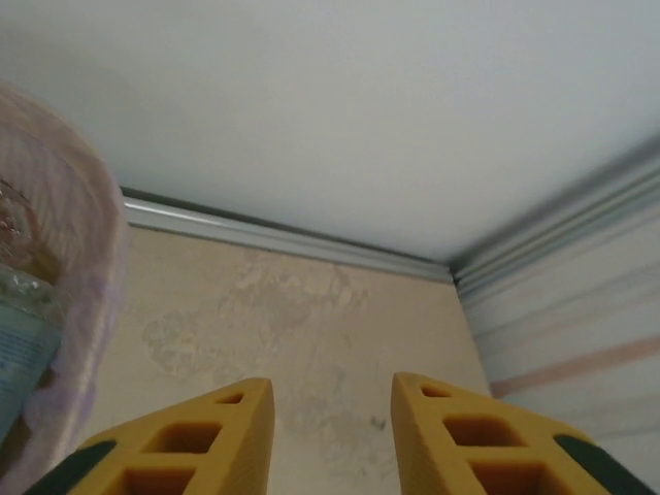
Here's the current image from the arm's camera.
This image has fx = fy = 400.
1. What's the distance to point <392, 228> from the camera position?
840 millimeters
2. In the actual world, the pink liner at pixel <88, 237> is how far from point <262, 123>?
369 millimeters
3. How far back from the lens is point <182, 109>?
509 millimeters
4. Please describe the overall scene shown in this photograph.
The view looks past two yellow gripper fingers toward a beige, mottled surface bordered by a grey metallic strip and a plain pale panel. At the left edge is part of a rounded container with a pinkish, translucent-looking rim, holding a bluish item and some clear, shiny material. On the right is a pale surface crossed by a reddish-brown stripe.
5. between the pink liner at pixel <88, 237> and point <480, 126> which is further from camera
point <480, 126>
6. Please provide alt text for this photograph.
A yellow two-fingered gripper is held open over a worn beige surface beside a container with a pinkish rim.
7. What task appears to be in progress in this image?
Possibly picking items from a container
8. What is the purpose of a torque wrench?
A torque wrench is used to tighten a fastener to a specified torque.
